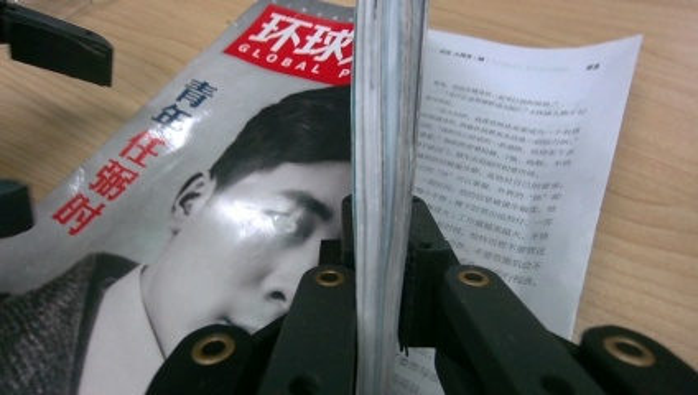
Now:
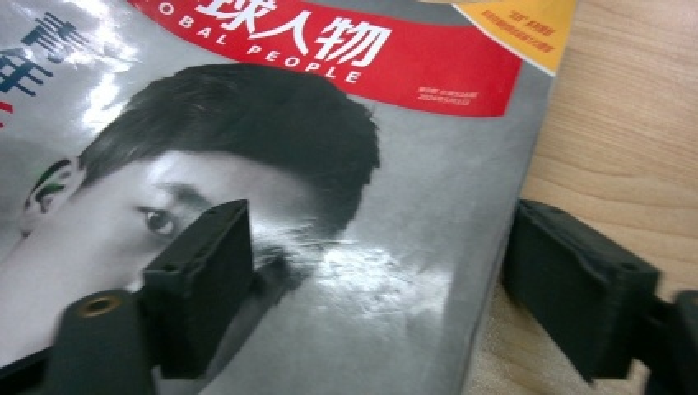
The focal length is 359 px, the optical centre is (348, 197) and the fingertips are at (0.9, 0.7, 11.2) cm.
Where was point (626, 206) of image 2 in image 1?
[660, 232]
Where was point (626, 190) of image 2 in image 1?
[660, 217]
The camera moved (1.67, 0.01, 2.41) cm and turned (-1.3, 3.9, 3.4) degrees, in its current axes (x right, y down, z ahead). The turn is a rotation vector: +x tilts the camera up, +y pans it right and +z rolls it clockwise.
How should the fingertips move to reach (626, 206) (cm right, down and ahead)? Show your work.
Match in image 1: (660, 232)
Lens distortion: small
With the camera's turn undone = (660, 232) rotated by (1.3, -3.9, -3.4) degrees = (620, 205)
Shift in x = 620 - 626 = -6 px, too small to triangulate
Depth by eye ≈ 10.9 cm
Right of the camera = (x - centre x) * depth / focal length = (626 - 348) * 10.9 / 359 = 8.4 cm
Down from the camera = (y - centre y) * depth / focal length = (206 - 197) * 10.9 / 359 = 0.3 cm
Offset = (right, down, depth) - fingertips = (8.4, 0.3, 10.9) - (0.9, 0.7, 11.2) = (7.5, -0.4, -0.3) cm
Between the fingers? no
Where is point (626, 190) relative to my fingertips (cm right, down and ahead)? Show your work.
Match in image 1: (660, 217)
Lens distortion: small
With the camera's turn undone = (660, 217) rotated by (1.3, -3.9, -3.4) degrees = (620, 191)
Shift in x = 620 - 626 = -6 px, too small to triangulate
Depth by eye ≈ 11.2 cm
Right of the camera = (x - centre x) * depth / focal length = (626 - 348) * 11.2 / 359 = 8.7 cm
Down from the camera = (y - centre y) * depth / focal length = (190 - 197) * 11.2 / 359 = -0.2 cm
Offset = (right, down, depth) - fingertips = (8.7, -0.2, 11.2) - (0.9, 0.7, 11.2) = (7.8, -0.9, 0.0) cm
Between the fingers? no
